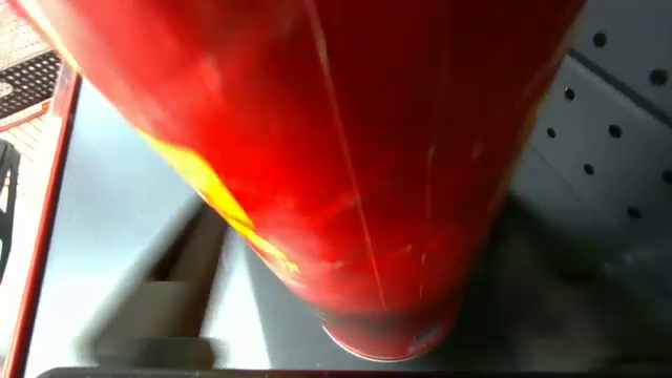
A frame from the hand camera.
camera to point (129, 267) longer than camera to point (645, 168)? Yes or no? yes
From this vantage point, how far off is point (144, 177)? 0.248 m
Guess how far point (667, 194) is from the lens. 0.128 m
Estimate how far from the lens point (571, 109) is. 0.152 m
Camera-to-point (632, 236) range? 0.149 m
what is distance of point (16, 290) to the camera 0.205 m
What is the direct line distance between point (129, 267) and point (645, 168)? 0.261 m
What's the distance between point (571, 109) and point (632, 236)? 0.062 m
